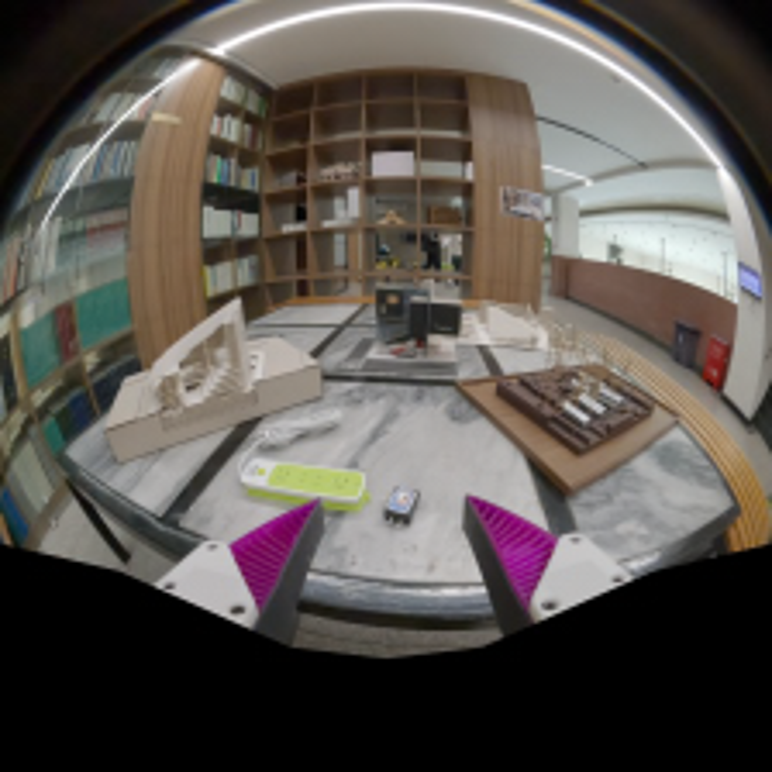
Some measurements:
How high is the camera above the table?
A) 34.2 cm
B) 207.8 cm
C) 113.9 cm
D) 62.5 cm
A)
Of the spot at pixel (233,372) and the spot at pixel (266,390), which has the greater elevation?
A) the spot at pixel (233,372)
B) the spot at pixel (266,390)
A)
